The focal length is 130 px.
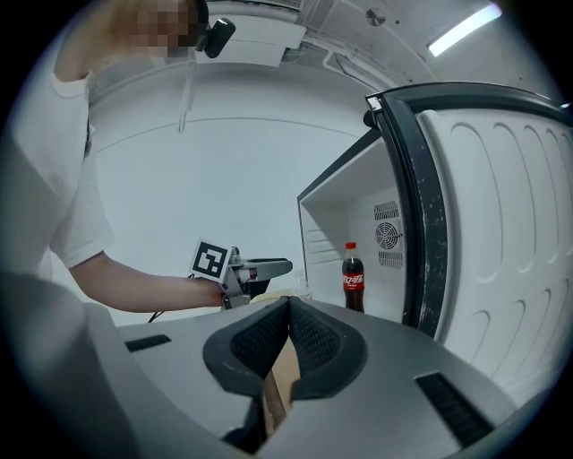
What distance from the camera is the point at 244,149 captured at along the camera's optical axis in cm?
95.5

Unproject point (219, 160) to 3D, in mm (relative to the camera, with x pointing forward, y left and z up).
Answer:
(897, 513, 512)

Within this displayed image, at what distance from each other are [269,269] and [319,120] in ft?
5.17

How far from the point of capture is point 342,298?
502 millimetres

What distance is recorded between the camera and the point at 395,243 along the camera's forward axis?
0.33 meters

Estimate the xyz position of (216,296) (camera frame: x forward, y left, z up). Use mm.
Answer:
(217, 131, -124)

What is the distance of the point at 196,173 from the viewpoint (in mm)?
846

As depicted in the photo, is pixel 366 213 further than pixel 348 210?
No

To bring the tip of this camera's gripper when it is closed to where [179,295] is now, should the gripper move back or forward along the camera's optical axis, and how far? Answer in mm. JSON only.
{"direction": "forward", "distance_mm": 81}

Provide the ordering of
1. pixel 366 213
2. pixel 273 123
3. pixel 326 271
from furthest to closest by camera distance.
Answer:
pixel 273 123 → pixel 326 271 → pixel 366 213

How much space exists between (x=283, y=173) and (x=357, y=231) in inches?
30.30

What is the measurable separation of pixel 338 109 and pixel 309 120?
0.58 meters

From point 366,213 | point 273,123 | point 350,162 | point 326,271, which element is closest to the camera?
point 350,162

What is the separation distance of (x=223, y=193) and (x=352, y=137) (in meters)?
1.49

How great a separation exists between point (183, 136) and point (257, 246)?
1094mm

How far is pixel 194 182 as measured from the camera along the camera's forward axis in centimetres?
84.0

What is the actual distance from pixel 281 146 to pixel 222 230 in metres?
0.83

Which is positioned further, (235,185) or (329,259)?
(235,185)

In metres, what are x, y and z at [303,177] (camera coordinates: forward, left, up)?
(1.077, -0.127, 0.420)

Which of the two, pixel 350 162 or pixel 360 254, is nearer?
pixel 350 162

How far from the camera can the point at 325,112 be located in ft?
4.01

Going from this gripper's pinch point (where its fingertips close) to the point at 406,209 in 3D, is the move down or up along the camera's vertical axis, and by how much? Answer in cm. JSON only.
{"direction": "up", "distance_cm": 7.0}

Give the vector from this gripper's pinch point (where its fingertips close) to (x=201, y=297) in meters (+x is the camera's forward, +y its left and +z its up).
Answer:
(0.098, 0.148, -0.070)

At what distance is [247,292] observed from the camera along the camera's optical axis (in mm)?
244

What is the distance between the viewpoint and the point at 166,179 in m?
0.78

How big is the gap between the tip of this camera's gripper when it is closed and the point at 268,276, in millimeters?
148

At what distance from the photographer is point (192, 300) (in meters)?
0.20
